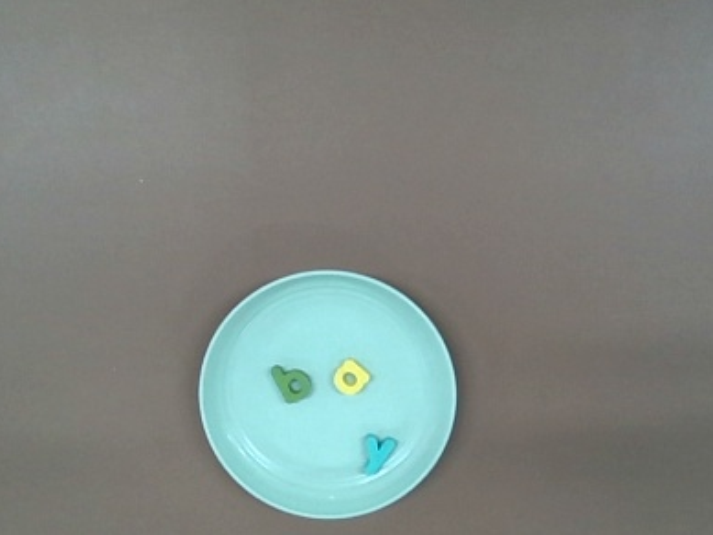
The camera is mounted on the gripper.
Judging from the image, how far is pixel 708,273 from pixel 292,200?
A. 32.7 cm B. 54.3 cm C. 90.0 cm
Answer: A
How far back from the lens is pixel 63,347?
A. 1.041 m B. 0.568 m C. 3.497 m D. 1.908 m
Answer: B
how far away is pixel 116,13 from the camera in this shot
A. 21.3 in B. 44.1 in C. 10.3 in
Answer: A
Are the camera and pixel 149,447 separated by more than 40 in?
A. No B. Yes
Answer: A
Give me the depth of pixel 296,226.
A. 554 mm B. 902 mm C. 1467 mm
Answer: A
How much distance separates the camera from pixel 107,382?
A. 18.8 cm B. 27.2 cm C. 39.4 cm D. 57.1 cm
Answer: D
